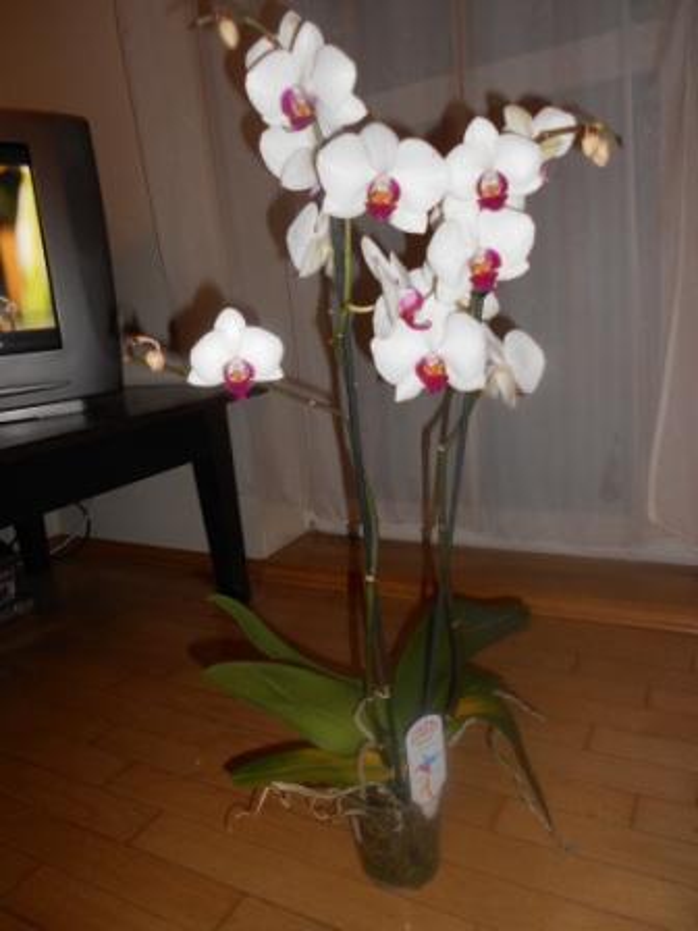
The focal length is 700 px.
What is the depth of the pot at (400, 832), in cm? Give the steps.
Edge pixels: (394, 796), (395, 887)
Physical size ≈ 10.6 cm
Apparent size = √((395 − 394)² + (887 − 796)²) = 91 px
Distance from the camera = focal length × physical size ÷ apparent size = 700 × 10.6 ÷ 91 = 81.5 cm
